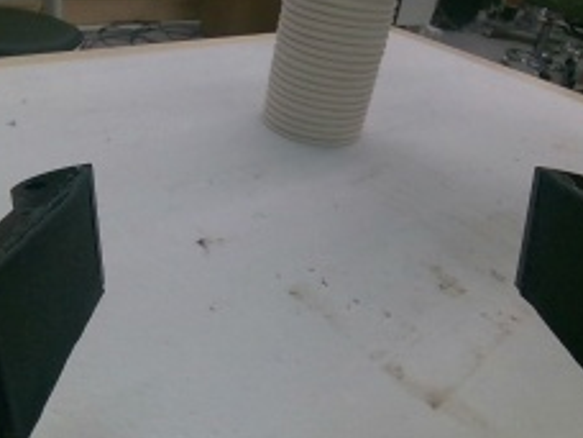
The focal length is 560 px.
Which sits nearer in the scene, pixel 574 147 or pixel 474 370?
pixel 474 370

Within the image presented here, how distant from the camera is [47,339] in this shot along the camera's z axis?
7.9 cm

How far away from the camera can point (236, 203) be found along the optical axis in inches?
11.45

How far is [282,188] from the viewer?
313 mm

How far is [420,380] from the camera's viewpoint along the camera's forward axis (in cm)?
21.2

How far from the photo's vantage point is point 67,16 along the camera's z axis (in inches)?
96.78

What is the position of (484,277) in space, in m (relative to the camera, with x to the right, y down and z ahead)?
(0.093, 0.028, 0.277)

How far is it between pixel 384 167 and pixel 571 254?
10.73 inches

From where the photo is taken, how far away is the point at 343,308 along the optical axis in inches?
9.39

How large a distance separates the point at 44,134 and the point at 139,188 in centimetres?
7.9

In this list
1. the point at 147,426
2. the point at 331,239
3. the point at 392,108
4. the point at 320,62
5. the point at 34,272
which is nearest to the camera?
the point at 34,272

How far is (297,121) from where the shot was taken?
1.195 ft

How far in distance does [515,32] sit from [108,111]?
3.841m

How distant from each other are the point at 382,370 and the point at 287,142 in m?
0.192

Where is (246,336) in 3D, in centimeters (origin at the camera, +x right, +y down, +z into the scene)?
(-1.7, 4.5, 21.3)

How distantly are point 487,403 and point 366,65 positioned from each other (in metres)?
0.220

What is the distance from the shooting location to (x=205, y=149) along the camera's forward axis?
1.103ft

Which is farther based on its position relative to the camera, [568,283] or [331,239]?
[331,239]

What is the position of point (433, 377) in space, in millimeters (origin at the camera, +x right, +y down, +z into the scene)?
(53, 59, 215)

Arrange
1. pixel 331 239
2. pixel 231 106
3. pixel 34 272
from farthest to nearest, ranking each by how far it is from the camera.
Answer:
pixel 231 106, pixel 331 239, pixel 34 272

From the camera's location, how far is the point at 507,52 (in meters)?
3.231

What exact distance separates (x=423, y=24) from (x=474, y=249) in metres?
2.730

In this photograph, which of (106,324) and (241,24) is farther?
(241,24)
